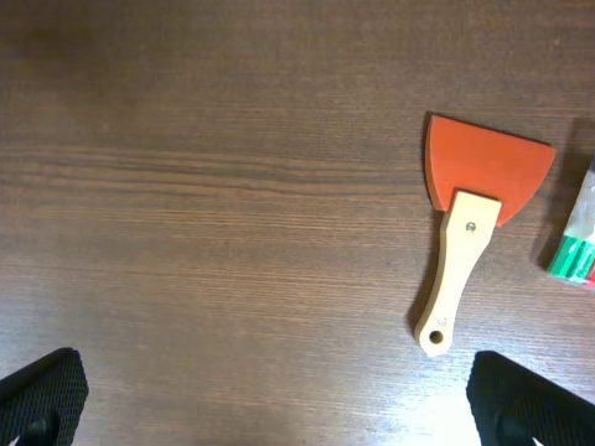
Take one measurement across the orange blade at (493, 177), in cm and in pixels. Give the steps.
Actual span ≈ 8.8 cm
Endpoints: (426, 159), (537, 189)
Apparent span = √((537 − 426)² + (189 − 159)²) = 115 px
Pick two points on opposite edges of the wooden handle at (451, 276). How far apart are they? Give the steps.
Actual span ≈ 12.7 cm
Endpoints: (426, 352), (478, 196)
Apparent span = √((478 − 426)² + (352 − 196)²) = 164 px
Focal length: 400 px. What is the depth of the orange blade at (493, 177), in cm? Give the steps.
Distance = focal length × actual span / apparent span = 400 × 8.8 / 115 = 30.6 cm
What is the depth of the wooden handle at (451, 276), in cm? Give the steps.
Distance = focal length × actual span / apparent span = 400 × 12.7 / 164 = 31.0 cm
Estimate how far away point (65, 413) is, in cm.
8.7
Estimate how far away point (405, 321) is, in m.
0.327
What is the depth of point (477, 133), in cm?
31.1
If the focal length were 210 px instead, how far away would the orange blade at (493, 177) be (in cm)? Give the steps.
Distance = focal length × actual span / apparent span = 210 × 8.8 / 115 = 16.1 cm
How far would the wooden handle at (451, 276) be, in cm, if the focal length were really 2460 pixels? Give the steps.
Distance = focal length × actual span / apparent span = 2460 × 12.7 / 164 = 190.5 cm
